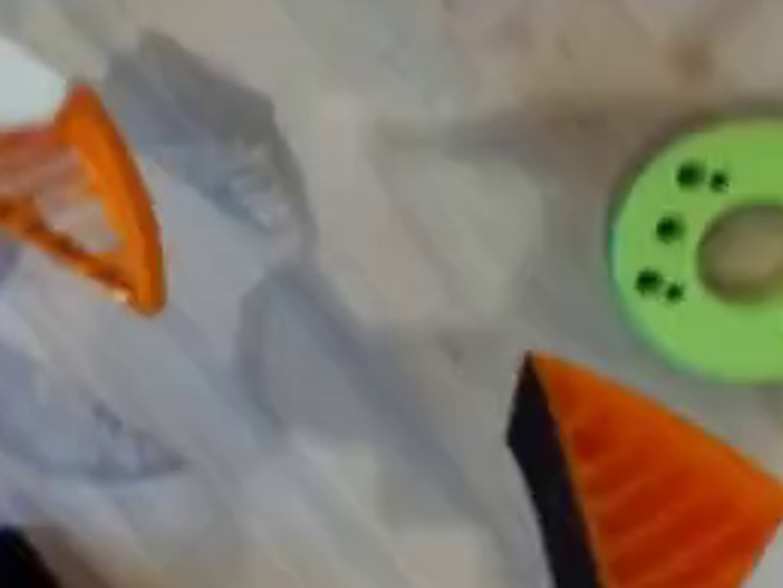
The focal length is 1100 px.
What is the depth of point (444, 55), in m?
0.394
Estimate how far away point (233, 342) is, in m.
0.435
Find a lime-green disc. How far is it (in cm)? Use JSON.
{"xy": [742, 164], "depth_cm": 36.0}
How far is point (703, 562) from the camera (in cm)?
13.6
